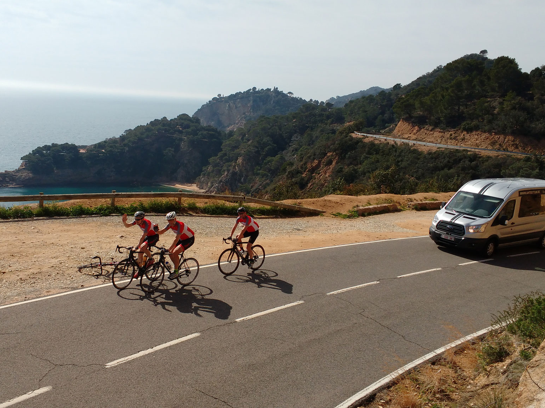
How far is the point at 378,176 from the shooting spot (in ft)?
112

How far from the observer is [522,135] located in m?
53.8

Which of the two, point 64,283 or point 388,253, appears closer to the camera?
point 64,283

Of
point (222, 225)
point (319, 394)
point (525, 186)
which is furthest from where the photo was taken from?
point (222, 225)

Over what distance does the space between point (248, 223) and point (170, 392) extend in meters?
5.46

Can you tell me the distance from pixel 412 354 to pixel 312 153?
209ft

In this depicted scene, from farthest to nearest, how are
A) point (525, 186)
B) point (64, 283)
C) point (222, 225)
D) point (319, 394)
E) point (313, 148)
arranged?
point (313, 148) > point (222, 225) > point (525, 186) > point (64, 283) > point (319, 394)

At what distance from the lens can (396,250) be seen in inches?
540

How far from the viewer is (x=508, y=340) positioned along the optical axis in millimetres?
6340

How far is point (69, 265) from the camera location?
32.6 ft

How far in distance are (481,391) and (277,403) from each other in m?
2.47

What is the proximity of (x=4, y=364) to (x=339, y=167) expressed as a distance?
2176 inches

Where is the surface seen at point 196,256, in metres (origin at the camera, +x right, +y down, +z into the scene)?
(-2.18, 1.49, 11.66)

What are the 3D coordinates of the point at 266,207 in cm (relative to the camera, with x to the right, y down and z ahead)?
(-32, 14, 1953)

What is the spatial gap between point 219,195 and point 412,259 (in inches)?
377

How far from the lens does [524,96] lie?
6025 cm

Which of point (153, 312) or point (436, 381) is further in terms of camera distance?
point (153, 312)

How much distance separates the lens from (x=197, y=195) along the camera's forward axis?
18498 mm

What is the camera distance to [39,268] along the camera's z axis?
9.53 m

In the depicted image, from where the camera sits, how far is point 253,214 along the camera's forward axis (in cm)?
1881

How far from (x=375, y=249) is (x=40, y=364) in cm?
1043

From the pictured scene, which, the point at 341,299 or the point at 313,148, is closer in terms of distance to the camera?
the point at 341,299

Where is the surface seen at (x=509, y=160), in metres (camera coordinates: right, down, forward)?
(24.81, -4.57, 45.87)
